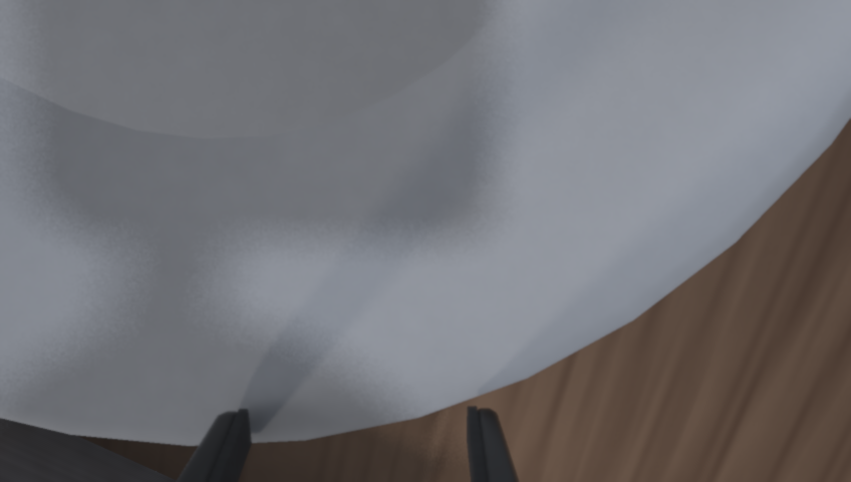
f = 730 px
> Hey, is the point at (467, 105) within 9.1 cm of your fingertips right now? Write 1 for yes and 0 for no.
1
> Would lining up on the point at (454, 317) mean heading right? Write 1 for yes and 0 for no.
1
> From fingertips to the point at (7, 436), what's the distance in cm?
6.7
